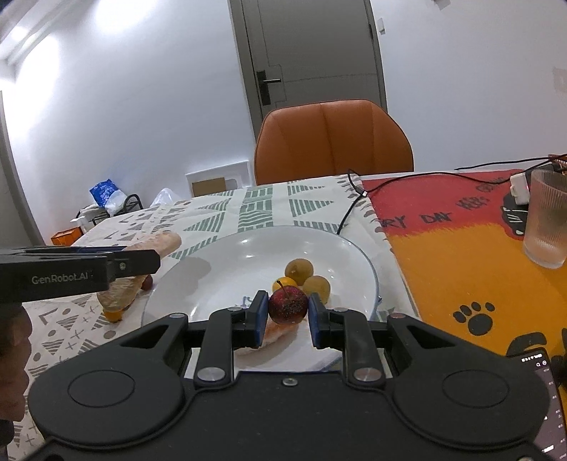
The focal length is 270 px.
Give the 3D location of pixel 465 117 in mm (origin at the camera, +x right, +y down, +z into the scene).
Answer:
(656, -413, 733)

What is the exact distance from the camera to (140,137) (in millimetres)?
1649

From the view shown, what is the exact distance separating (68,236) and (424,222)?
8.823ft

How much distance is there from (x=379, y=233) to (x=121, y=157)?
204.4 cm

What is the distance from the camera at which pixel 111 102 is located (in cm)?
150.9

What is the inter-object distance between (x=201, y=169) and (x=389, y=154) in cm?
137.7

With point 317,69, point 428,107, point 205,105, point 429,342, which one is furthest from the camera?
point 205,105

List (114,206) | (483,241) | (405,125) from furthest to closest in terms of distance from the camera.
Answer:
(114,206) → (405,125) → (483,241)

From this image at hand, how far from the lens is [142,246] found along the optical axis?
0.19 meters

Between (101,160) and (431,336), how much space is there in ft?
7.58

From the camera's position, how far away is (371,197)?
1.449 ft

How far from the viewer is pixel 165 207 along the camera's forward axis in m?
0.58

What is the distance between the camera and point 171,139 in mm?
1667

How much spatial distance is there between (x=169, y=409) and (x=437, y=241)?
334mm

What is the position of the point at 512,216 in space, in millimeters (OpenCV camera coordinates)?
(356, -24, 301)

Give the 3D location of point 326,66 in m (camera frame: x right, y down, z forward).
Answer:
(0.265, -1.028, 1.428)

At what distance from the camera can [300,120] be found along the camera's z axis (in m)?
0.76

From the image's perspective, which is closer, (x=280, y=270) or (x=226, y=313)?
(x=226, y=313)

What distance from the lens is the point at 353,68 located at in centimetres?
142.0

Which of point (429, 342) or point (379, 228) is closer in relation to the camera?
point (429, 342)

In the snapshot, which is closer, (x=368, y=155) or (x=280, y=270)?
(x=280, y=270)

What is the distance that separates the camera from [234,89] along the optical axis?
1.51 metres

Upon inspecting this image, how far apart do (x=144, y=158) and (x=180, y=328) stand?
2.00 m
